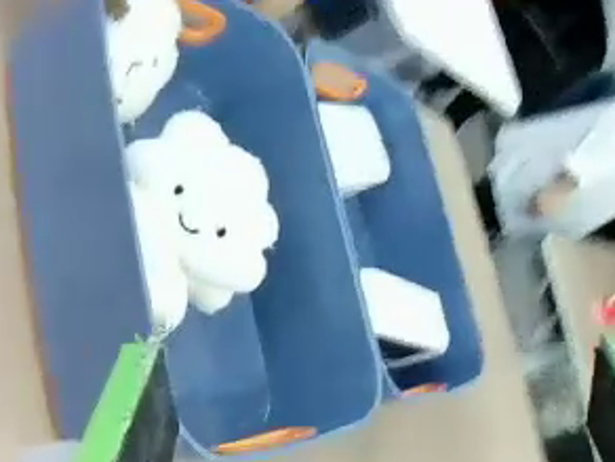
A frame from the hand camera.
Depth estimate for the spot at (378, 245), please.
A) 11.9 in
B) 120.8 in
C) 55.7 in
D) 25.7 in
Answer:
D) 25.7 in
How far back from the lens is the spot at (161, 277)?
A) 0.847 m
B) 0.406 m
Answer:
B) 0.406 m
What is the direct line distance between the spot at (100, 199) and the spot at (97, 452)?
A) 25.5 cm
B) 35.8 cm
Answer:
A) 25.5 cm
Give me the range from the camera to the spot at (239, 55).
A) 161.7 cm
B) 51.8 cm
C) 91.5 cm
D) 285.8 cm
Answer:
B) 51.8 cm
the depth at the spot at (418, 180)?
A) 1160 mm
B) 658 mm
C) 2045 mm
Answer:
B) 658 mm
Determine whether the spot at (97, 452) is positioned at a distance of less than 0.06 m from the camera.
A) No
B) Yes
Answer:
A) No
